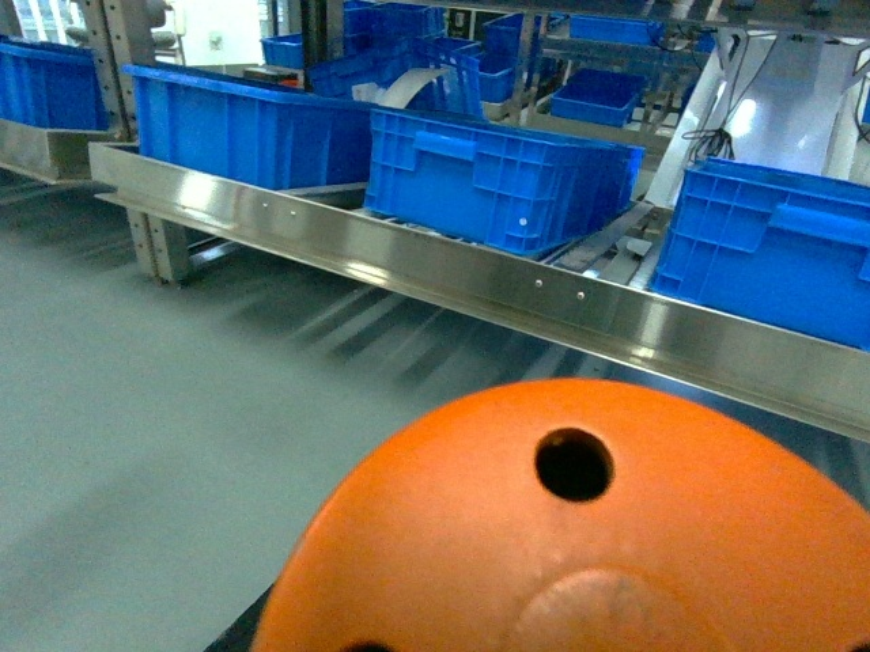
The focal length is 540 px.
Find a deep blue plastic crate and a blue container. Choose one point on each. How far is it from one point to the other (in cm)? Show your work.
Deep blue plastic crate: at (49, 91), depth ≈ 113.3 cm
Blue container: at (273, 136), depth ≈ 86.2 cm
Offset in the image plane ≈ 58.4 cm
Depth offset = 113.3 - 86.2 = 27.1 cm
Distance = √(offset in the image plane² + depth offset²) = √(58.4² + 27.1²) = 64.4 cm
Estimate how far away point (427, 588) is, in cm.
6.4
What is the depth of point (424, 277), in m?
0.795
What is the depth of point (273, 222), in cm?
89.1
